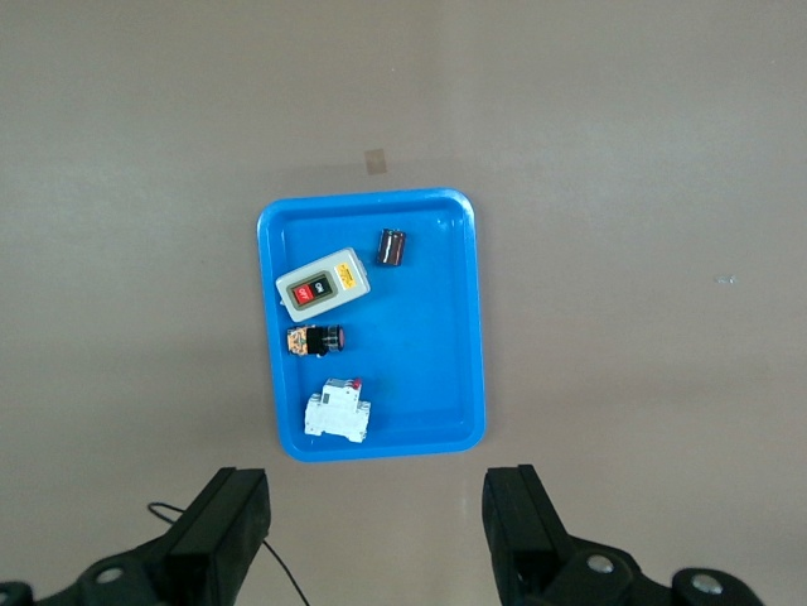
Q: Would the blue tray at 412,331 go between two walls 7 in apart? Answer yes or no.
A: No
Q: Could you estimate how far the blue tray at 412,331 is from the camera? Report lengths in inches.
A: 25.0
